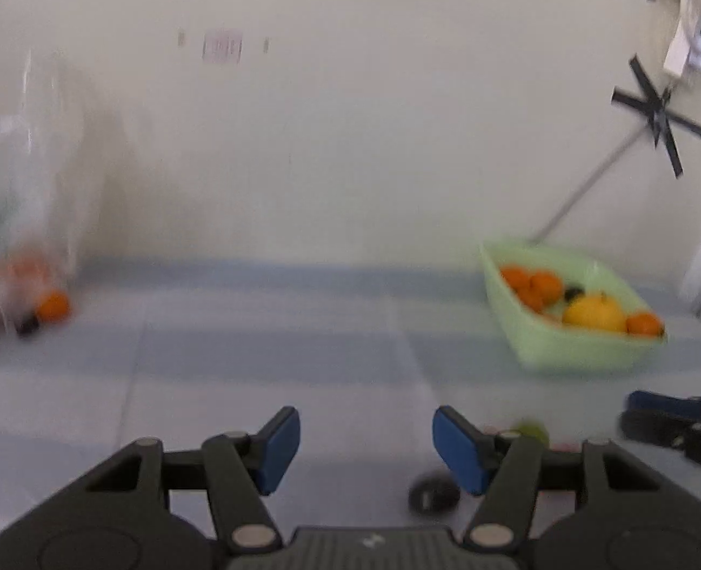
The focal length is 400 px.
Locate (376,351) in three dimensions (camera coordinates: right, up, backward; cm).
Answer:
(2.0, -5.1, -30.3)

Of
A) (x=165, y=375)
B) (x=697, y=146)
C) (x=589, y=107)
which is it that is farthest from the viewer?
(x=697, y=146)

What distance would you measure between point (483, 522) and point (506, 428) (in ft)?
0.706

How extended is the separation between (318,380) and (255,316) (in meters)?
0.088

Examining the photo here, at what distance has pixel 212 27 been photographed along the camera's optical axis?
0.278 m

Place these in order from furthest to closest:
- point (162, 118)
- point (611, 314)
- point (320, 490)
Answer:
1. point (162, 118)
2. point (611, 314)
3. point (320, 490)

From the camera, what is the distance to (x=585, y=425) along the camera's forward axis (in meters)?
0.251

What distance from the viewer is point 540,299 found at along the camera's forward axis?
1.236 feet

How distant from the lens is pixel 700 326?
1.361 ft

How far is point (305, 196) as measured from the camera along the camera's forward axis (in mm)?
381

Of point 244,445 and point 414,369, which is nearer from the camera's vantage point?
point 244,445

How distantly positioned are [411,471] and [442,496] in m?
0.036

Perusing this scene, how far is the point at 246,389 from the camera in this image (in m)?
0.254

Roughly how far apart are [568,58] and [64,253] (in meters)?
0.531

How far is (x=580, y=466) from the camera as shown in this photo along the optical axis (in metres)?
0.076

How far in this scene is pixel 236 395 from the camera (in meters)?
0.249

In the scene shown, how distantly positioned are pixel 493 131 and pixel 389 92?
0.373 ft

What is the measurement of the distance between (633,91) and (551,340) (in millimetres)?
337

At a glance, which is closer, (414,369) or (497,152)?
(414,369)

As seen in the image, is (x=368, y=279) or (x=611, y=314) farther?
(x=368, y=279)

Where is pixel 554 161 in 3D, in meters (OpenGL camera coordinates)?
(0.223, 0.142, -0.391)

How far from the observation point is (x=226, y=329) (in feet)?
1.001

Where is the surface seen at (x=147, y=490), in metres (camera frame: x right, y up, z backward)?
(-0.042, -0.040, -0.065)
